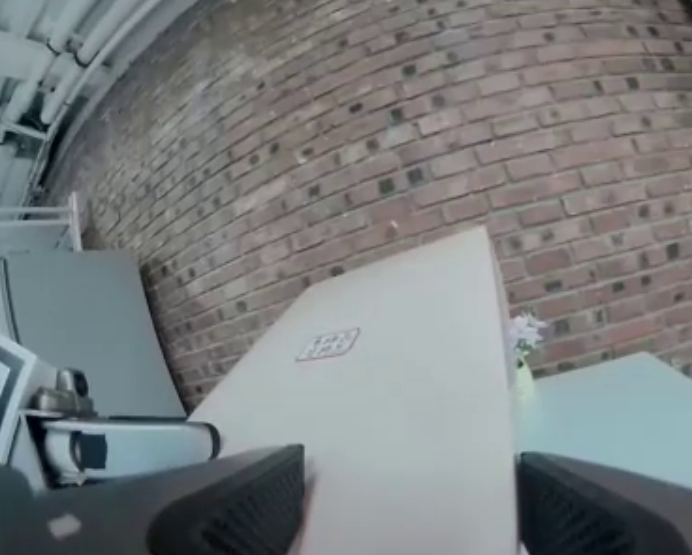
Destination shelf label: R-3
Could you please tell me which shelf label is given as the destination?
The destination shelf label is R-3.
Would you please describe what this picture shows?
A gripper with dark ribbed fingers faces a large pale, flat-sided object with a small printed label, with a brick wall behind it and a small flower to the right.
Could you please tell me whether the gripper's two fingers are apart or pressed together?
The two fingers are apart.
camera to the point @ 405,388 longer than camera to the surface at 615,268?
no
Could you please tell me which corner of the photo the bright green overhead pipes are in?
The pipes are white, not green.
